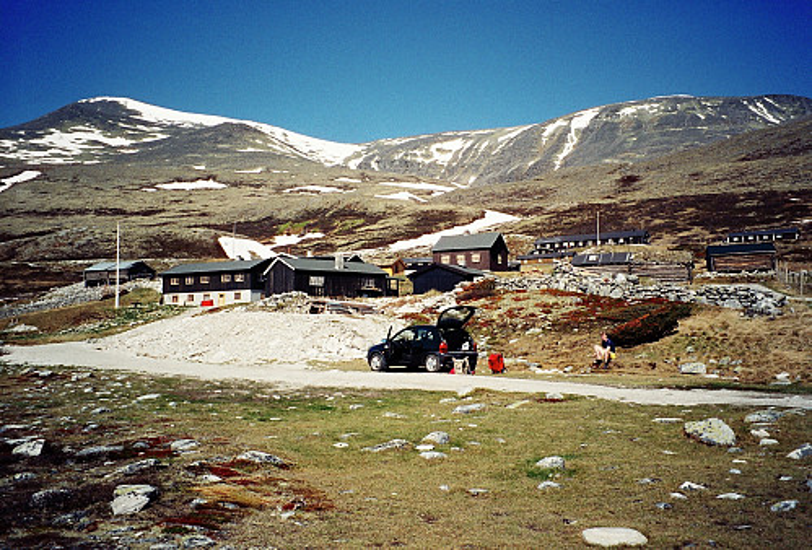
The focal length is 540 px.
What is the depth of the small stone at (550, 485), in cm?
815.2
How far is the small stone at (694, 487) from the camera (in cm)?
768.0
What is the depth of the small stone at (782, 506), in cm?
666.0
